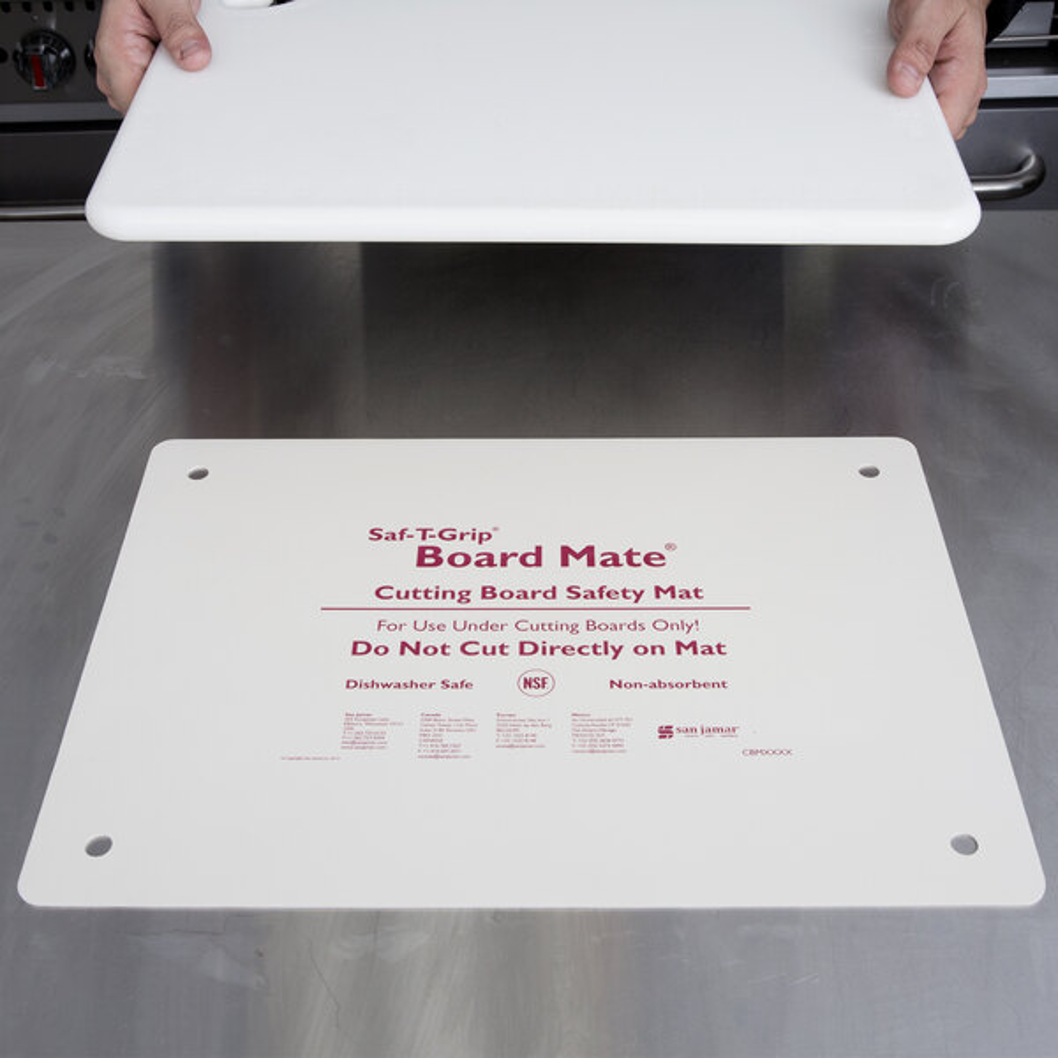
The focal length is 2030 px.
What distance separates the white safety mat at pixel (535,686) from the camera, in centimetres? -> about 102.2 centimetres
